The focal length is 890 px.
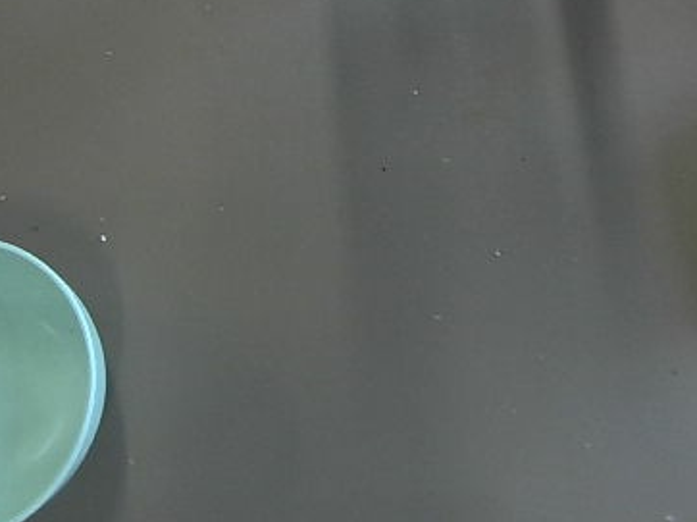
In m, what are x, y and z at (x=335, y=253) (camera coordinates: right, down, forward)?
(-0.006, -0.004, 0.443)

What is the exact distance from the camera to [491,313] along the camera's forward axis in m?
0.43

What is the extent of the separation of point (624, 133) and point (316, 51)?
163 mm

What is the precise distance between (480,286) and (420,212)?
0.153 ft

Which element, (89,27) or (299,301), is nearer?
(299,301)

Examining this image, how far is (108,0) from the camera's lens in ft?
1.59

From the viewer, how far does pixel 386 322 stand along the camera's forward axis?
17.09 inches

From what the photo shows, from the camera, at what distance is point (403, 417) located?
0.42m

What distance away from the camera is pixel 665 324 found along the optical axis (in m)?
0.42

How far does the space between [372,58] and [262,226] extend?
0.342ft

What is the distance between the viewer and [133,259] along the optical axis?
1.501 feet

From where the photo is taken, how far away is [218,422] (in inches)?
17.21

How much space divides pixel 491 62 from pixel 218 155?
14.9 cm

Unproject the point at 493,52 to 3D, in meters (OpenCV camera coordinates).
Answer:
(0.075, -0.107, 0.450)

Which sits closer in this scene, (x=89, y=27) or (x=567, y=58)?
(x=567, y=58)

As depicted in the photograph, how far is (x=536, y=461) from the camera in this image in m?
0.41

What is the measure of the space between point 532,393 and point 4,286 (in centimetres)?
25.7

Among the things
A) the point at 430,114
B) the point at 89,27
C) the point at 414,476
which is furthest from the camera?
the point at 89,27

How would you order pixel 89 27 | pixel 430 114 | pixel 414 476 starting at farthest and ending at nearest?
pixel 89 27 → pixel 430 114 → pixel 414 476

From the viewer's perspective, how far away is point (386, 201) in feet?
1.46

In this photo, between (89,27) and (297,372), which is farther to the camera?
(89,27)

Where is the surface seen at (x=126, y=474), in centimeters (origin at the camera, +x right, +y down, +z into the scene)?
(-10.7, 10.3, 43.9)

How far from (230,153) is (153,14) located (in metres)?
0.09
